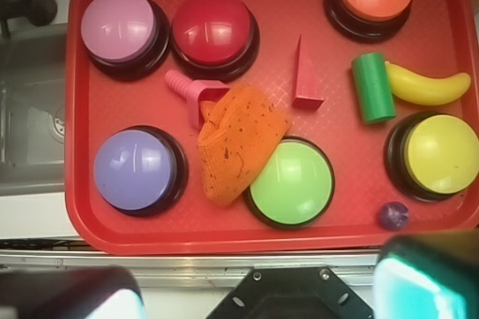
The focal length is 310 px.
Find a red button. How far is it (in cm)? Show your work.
Position in the image: (213, 30)
Opposite edges: (171, 29), (253, 29)
Size in the image = 253 - 171 = 82 px
Real size ~ 7.4 cm
Distance from the camera = focal length * real size / size in the image = 310 * 7.4 / 82 = 28.0 cm
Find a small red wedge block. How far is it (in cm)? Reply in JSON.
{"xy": [306, 78], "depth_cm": 27.3}
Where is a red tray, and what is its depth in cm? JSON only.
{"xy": [78, 218], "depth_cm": 28.9}
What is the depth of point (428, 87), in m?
0.283
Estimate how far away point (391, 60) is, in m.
0.306
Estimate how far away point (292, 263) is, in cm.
28.9
